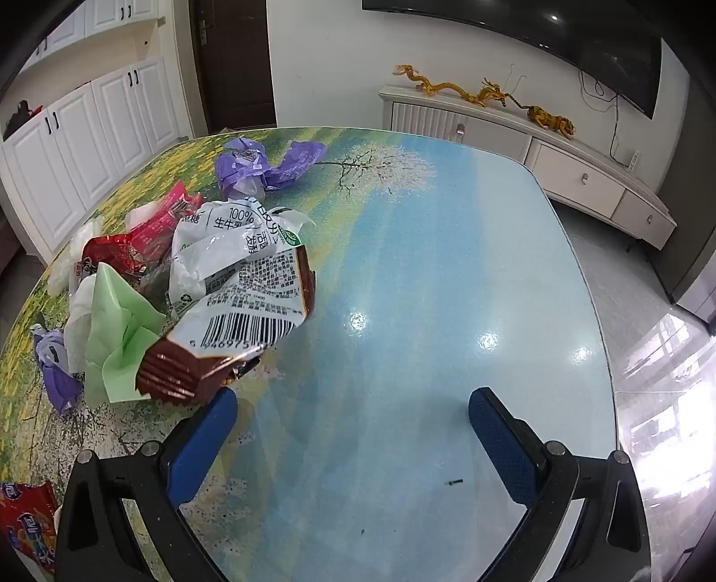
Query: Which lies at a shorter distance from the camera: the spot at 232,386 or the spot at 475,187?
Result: Going with the spot at 232,386.
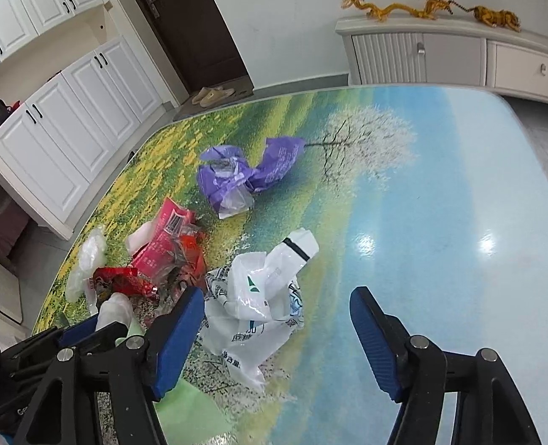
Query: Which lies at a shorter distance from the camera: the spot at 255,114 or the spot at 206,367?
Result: Going with the spot at 206,367.
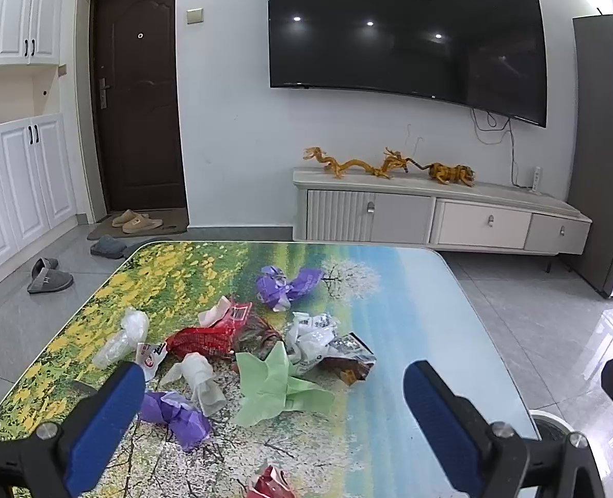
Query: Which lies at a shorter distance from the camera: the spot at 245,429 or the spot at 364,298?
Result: Going with the spot at 245,429.
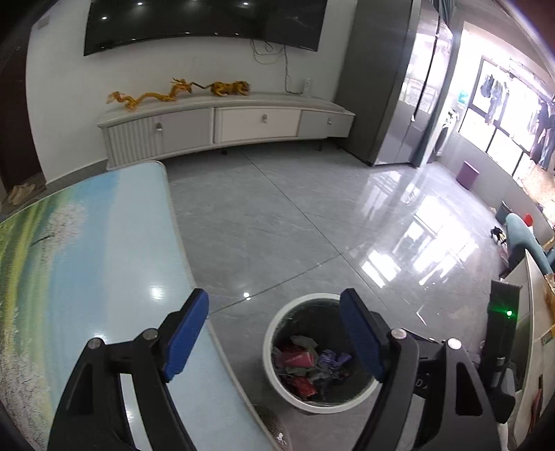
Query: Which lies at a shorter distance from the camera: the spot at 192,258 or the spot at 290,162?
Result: Going with the spot at 192,258.
